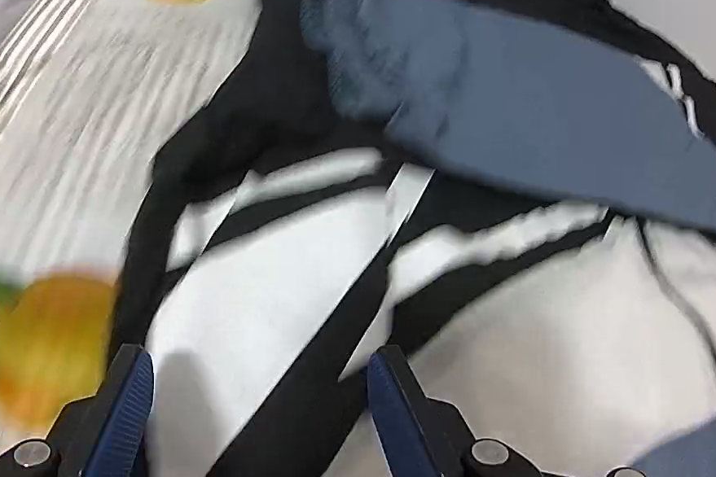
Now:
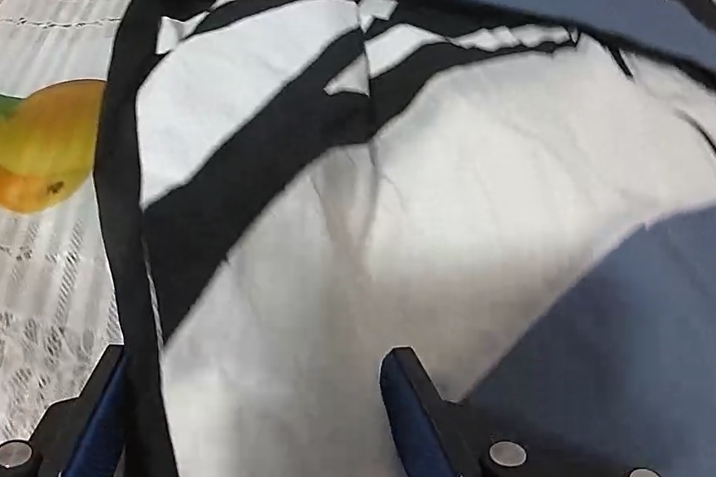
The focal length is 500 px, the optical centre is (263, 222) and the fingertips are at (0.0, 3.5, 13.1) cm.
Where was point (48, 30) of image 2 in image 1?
[54, 186]
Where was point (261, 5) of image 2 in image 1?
[289, 204]
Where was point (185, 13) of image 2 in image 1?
[207, 197]
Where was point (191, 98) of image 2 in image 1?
[206, 353]
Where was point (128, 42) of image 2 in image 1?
[143, 245]
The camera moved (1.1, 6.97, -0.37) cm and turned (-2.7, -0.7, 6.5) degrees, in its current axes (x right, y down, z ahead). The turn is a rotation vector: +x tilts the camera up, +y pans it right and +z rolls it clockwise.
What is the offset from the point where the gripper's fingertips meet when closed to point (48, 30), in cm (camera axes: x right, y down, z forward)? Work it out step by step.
In image 1: (54, 186)
Lens distortion: too large to triangulate
Depth ~ 19.3 cm
Right of the camera ~ -9.4 cm
Down from the camera ~ -8.4 cm
From the fingertips = (right, down, depth) - fingertips = (-9.4, -8.4, 19.3) - (0.0, 3.5, 13.1) = (-9.4, -11.9, 6.2) cm
Is that point where the fingertips would close? no
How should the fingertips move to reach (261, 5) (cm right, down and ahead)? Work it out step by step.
In image 1: (289, 204)
Lens distortion: too large to triangulate
Depth ~ 18.5 cm
Right of the camera ~ -0.1 cm
Down from the camera ~ -8.6 cm
From the fingertips = (right, down, depth) - fingertips = (-0.1, -8.6, 18.5) - (0.0, 3.5, 13.1) = (-0.1, -12.1, 5.4) cm
Is that point where the fingertips would close? no
